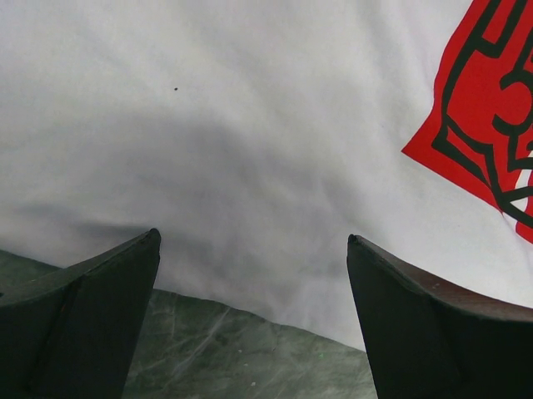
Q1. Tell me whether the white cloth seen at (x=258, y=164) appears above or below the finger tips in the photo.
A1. Above

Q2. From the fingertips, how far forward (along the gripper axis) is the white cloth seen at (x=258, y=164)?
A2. Around 0.034 m

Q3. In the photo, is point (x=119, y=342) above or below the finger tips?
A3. Below

